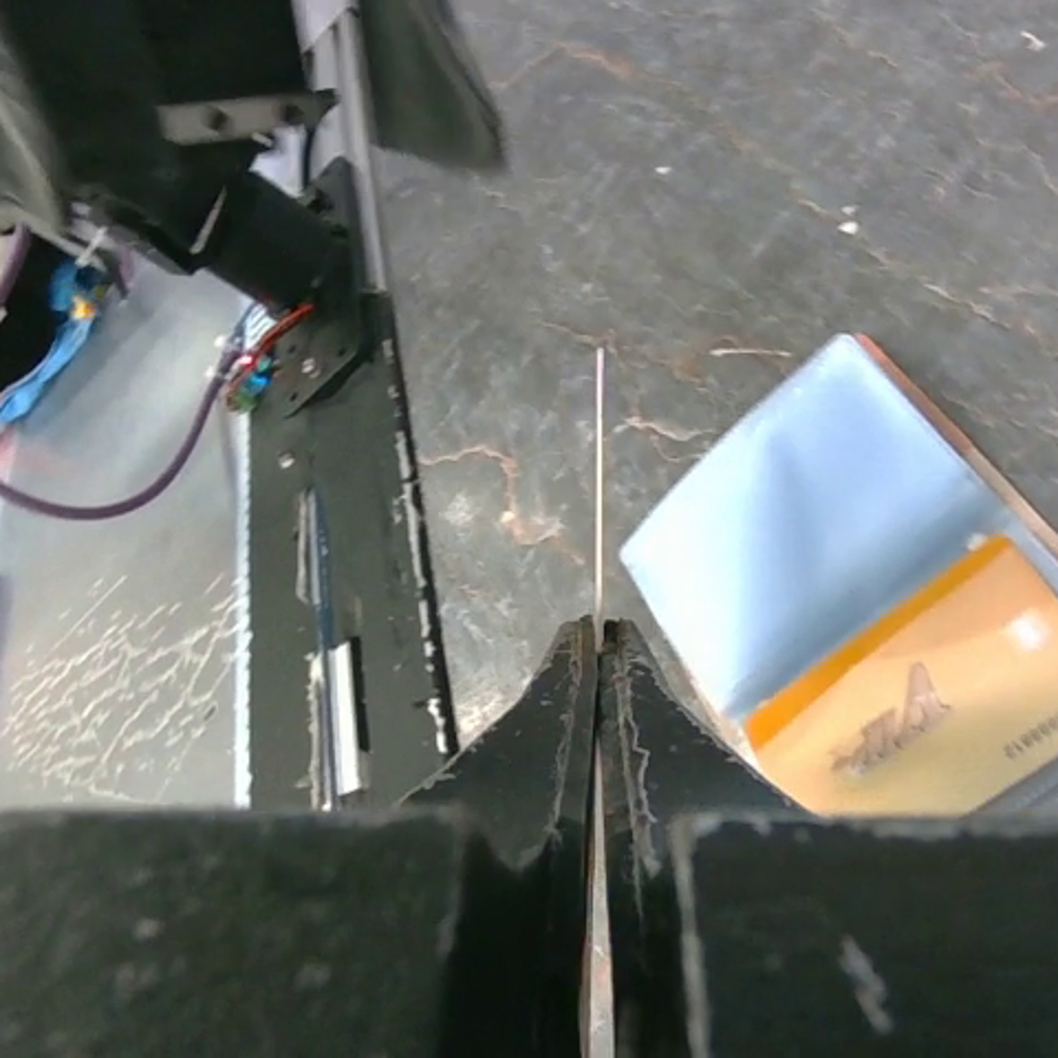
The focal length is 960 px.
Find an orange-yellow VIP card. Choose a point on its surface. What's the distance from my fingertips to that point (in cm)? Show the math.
Where the fingertips would meet: pixel (600, 639), depth: about 15.0 cm
Orange-yellow VIP card: pixel (975, 684), depth: about 22.2 cm
Forward = object depth - fingertip depth = 22.2 - 15.0 = 7.2 cm
Right of the fingertips: about 8.7 cm
Down from the fingertips: about 1.9 cm
Straight-line distance = sqrt(forward^2 + right^2 + down^2) = sqrt(7.2^2 + 8.7^2 + 1.9^2) = 11.5 cm
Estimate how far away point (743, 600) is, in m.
0.268
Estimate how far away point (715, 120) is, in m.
0.392
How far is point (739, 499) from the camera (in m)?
0.269
